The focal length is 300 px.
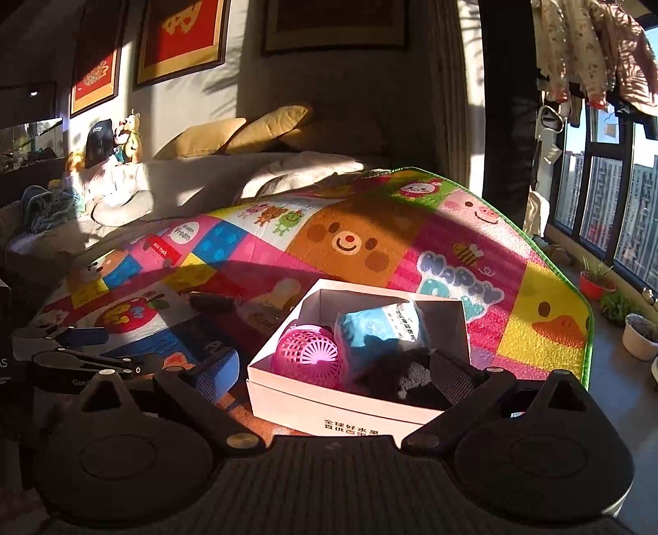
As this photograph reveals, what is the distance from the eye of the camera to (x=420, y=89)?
108.9 centimetres

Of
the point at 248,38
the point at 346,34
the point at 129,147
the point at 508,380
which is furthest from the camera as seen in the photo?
the point at 129,147

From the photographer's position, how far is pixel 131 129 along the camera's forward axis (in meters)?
1.370

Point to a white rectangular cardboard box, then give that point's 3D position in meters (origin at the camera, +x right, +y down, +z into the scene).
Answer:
(329, 401), at (-0.003, 0.102, 0.237)

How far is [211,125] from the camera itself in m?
1.272

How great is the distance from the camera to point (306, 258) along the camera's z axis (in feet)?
1.742

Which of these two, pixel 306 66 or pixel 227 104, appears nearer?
pixel 306 66

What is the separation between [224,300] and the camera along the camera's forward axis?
1.483ft

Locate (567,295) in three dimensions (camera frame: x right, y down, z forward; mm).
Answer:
(384, 30, 396)

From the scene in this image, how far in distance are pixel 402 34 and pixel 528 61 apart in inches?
22.25

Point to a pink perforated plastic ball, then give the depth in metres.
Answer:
(307, 355), 0.291 metres

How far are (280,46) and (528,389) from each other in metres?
1.571

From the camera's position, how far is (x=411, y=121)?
3.687ft

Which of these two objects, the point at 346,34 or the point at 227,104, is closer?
the point at 346,34

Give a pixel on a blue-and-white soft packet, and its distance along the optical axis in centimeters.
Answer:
(381, 327), 31.5 centimeters

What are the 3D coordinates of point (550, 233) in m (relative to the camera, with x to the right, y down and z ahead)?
(2.371, -0.473, 2.717)

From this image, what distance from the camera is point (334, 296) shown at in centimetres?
41.3

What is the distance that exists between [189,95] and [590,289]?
112.77 inches

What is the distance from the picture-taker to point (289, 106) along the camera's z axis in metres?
1.094

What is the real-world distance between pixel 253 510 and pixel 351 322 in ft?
0.927
